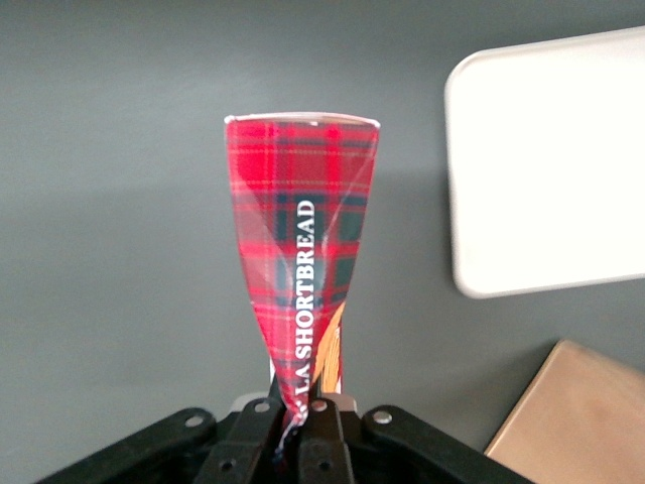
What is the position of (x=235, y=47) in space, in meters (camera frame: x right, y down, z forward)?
(-0.091, -0.201, 0.393)

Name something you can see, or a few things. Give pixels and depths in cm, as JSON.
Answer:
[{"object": "box", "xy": [303, 223], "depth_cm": 10.6}]

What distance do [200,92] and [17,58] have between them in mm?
184

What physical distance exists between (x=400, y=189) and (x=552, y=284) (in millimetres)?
219

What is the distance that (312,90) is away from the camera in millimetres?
404

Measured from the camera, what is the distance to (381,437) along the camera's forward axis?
101mm

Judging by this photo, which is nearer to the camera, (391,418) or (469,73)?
(391,418)

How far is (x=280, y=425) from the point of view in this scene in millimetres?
112

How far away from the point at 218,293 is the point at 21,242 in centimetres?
23.3

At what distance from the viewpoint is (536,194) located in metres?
0.432

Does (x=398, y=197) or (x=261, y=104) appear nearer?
(x=261, y=104)

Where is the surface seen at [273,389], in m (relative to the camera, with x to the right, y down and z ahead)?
(-0.017, 0.047, 0.129)

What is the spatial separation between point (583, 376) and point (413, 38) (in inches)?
17.18

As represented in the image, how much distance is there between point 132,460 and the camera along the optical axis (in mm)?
93

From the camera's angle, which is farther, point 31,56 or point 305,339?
point 31,56

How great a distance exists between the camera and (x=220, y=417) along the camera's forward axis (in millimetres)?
521

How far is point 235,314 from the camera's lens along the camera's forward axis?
477 mm

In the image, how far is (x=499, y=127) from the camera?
0.412 metres
